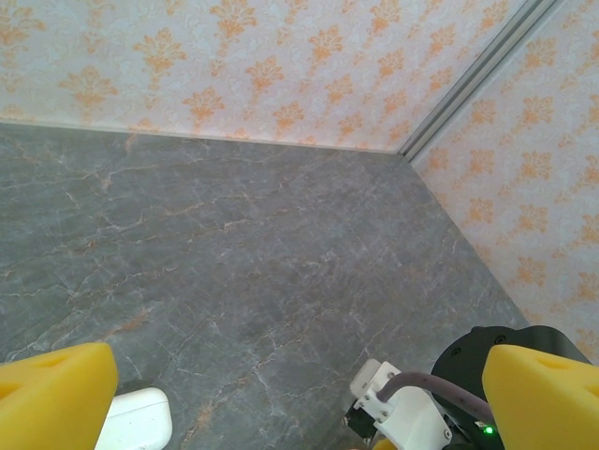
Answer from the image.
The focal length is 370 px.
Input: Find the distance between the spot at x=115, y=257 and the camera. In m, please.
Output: 0.350 m
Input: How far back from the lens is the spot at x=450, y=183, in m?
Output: 0.764 m
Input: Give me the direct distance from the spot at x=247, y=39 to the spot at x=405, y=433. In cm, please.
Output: 44.9 cm
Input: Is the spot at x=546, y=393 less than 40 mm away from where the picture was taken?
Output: no
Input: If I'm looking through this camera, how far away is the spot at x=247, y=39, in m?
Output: 0.459 m
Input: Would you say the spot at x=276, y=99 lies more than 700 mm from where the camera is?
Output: no
